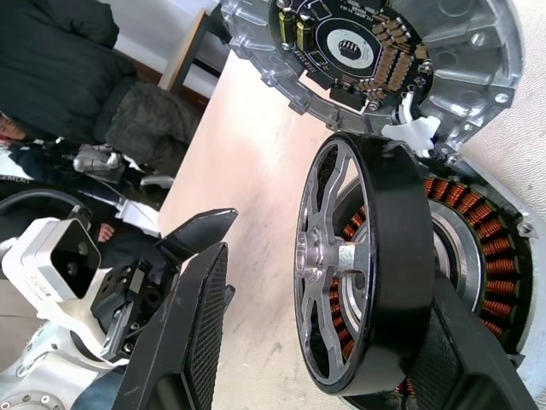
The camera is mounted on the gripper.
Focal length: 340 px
Q1. What's the depth to pixel (493, 377)? Give it in cm. No need to be exact.
A1. around 6 cm

Q2. Which is the closer of the two, pixel (198, 286) or pixel (206, 228)?
A2. pixel (198, 286)

Q3. camera to pixel (84, 236) distance pls
Give it in cm. No need to be exact.
A3. around 20 cm

